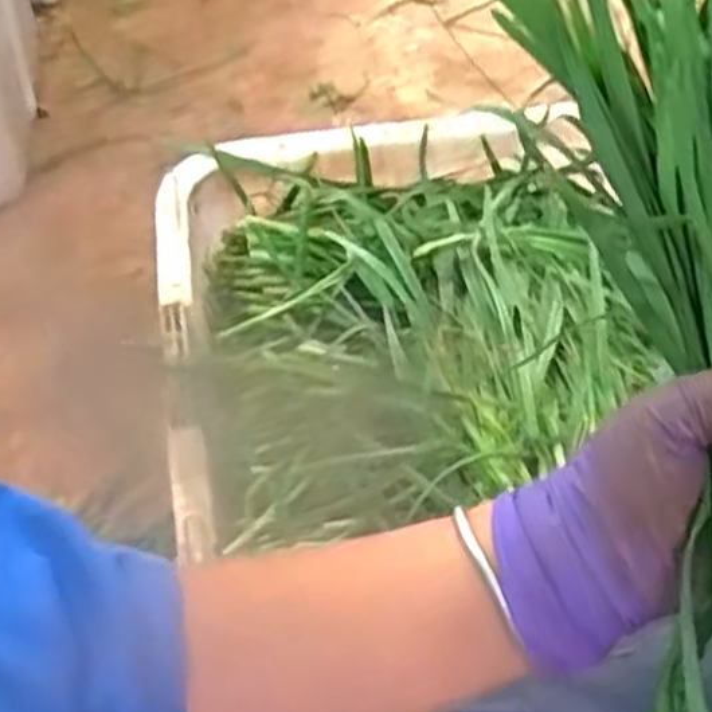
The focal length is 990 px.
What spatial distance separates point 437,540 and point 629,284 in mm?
114

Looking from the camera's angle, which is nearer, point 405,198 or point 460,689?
point 460,689

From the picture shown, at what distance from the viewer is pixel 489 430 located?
583 mm

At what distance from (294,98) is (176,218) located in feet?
2.54

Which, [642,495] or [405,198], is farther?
[405,198]

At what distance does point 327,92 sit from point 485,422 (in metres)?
1.02

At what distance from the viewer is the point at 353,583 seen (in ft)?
1.12

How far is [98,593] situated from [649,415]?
0.19m

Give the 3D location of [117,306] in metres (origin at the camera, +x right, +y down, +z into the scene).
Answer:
(-0.289, -0.055, 1.311)

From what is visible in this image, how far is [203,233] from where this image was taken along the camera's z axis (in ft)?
2.69

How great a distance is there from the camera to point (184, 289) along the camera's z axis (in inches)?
29.49

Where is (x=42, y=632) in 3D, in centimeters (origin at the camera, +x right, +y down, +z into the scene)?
(-9.1, 8.3, 30.4)

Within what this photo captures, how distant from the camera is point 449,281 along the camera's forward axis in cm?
73.5

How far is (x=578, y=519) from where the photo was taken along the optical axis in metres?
0.32

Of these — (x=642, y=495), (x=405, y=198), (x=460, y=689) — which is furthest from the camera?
(x=405, y=198)

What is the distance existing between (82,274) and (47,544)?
0.98m

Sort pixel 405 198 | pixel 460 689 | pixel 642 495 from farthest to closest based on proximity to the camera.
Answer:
pixel 405 198 → pixel 460 689 → pixel 642 495

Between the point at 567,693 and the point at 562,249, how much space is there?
17.47 inches

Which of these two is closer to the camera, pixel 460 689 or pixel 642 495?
pixel 642 495

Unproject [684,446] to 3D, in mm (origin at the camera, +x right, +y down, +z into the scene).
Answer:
(108, 30, 314)

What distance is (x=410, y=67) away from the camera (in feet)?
4.95

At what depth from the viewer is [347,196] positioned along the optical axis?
853 millimetres

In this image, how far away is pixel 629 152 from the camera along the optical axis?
0.34m
